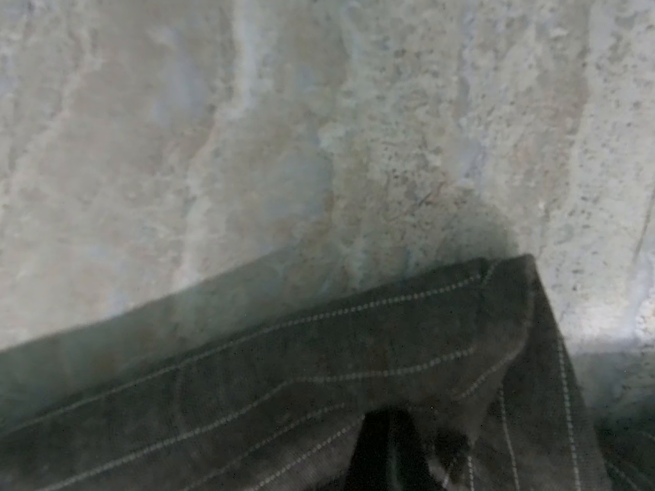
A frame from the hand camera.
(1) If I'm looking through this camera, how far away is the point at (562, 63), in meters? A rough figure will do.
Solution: Roughly 0.07 meters
